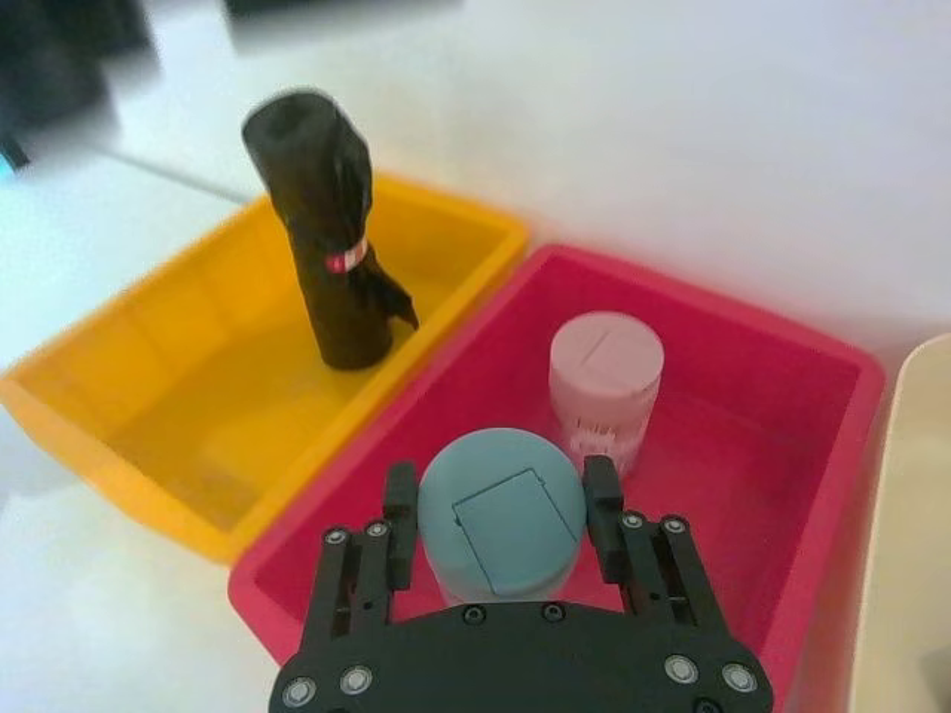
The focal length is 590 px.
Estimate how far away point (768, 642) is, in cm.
18.9
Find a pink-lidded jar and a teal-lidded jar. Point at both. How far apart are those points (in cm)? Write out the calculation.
Pink-lidded jar: pixel (604, 372), depth ≈ 25.3 cm
Teal-lidded jar: pixel (497, 541), depth ≈ 15.7 cm
Offset across the image ≈ 6.6 cm
Depth offset = 25.3 - 15.7 = 9.6 cm
Straight-line distance = √(offset across the image² + depth offset²) = √(6.6² + 9.6²) = 11.6 cm
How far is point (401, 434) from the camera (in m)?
0.266
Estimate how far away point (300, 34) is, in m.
0.367
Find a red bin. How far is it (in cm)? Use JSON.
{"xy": [832, 372], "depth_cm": 27.3}
